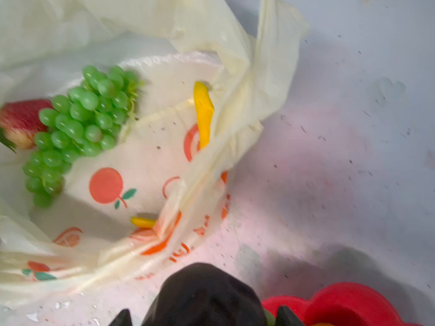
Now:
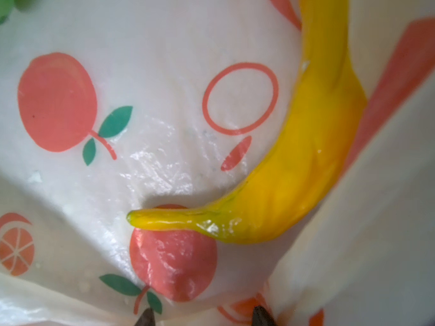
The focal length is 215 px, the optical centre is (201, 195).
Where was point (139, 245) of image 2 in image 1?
[135, 239]
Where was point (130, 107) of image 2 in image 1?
[135, 189]
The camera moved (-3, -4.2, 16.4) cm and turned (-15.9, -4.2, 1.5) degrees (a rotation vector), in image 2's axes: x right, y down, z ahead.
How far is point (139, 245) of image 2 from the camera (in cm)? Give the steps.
In image 1: (135, 239)
Lens distortion: small
Without the rotation = (135, 239) rotated by (15.9, 4.2, -1.5) degrees = (153, 180)
Disparity in y = 180 - 245 = -65 px
Pixels from centre = 180 - 195 = -15 px
Depth = (focal length * move down - pixels from centre * move ahead) / disparity = (215 * (-4.2) - (-15) * 16.4) / (-65) = (-903 - (-246)) / (-65) = -657 / (-65) = 10.1 cm
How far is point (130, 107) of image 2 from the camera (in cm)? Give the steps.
In image 1: (135, 189)
Lens distortion: small, but non-square pixels can throw off triangulation
Estimated depth: about 9.3 cm
